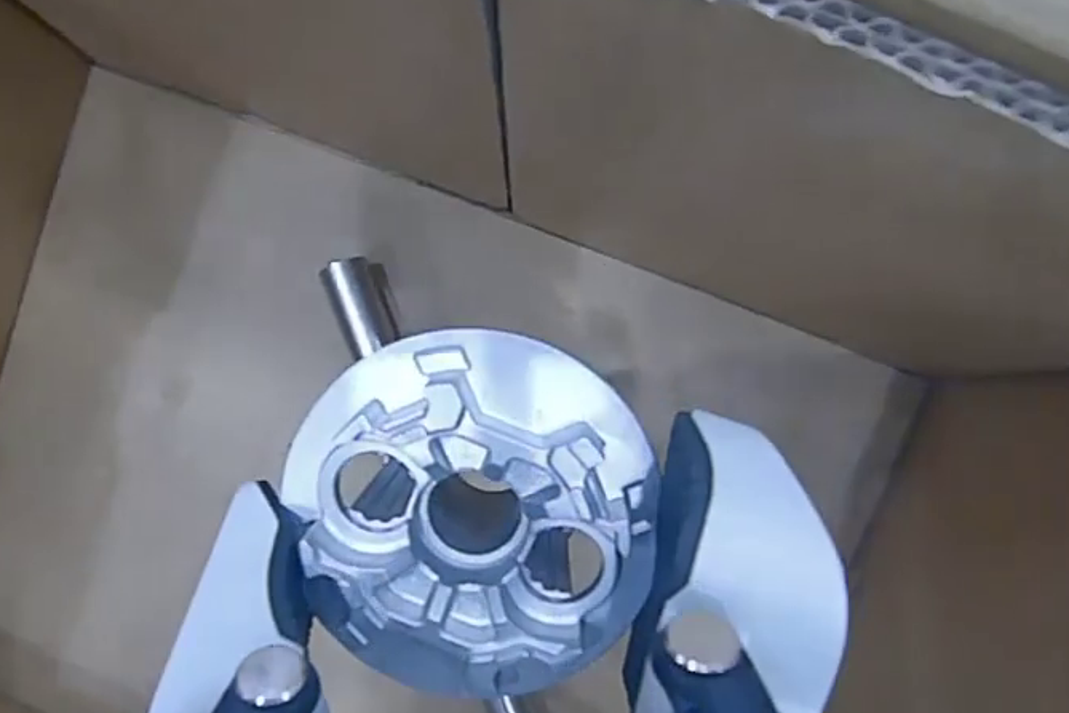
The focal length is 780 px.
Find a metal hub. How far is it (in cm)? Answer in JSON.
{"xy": [497, 434], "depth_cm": 11.0}
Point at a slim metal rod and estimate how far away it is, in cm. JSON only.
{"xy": [355, 286], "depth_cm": 23.9}
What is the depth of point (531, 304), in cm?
25.2
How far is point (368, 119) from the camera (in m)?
0.20
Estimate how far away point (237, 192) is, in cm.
25.4
